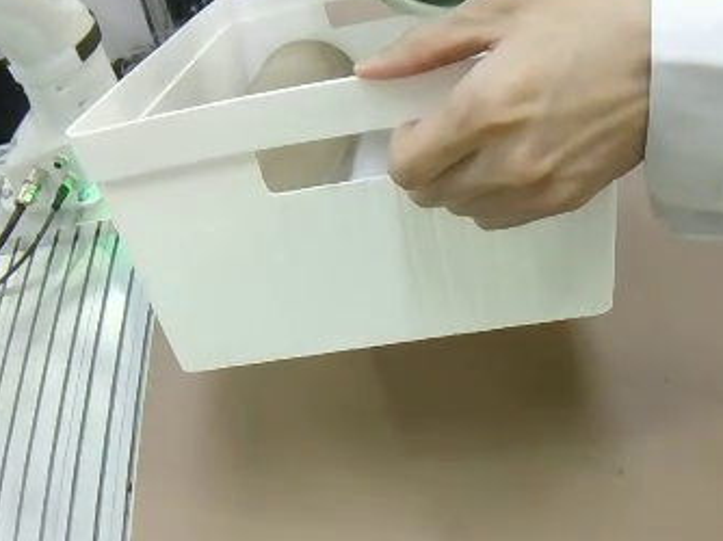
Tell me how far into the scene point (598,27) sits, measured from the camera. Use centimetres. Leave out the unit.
27.3
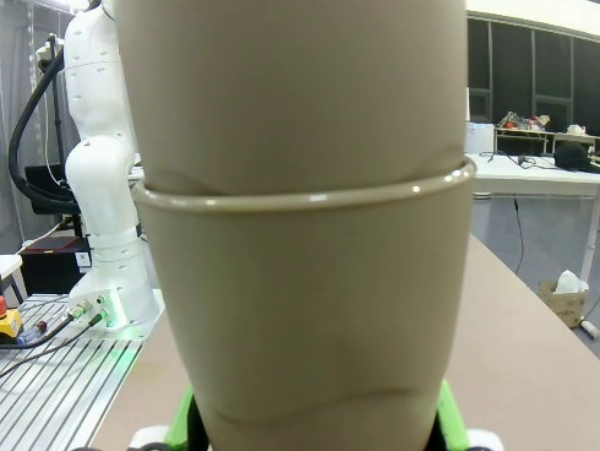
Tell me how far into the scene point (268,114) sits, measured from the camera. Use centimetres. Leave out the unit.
6.1
